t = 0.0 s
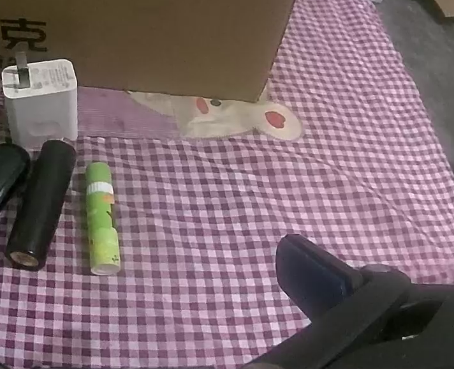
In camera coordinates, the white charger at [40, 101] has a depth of 232 mm.
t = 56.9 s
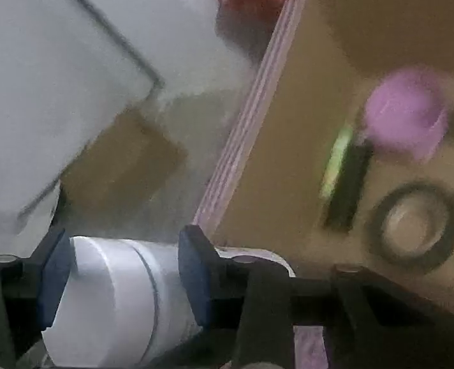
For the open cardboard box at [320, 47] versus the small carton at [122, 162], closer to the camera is the open cardboard box.
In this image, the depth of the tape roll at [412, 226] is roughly 326 mm.
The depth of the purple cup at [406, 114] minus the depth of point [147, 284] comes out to 230 mm.
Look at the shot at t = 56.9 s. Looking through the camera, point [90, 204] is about 1142 mm away.
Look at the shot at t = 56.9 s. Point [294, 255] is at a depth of 354 mm.
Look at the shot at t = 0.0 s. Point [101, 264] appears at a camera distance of 220 mm.
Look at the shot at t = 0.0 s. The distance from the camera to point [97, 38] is 270 mm.
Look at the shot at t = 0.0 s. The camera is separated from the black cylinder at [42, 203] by 223 mm.
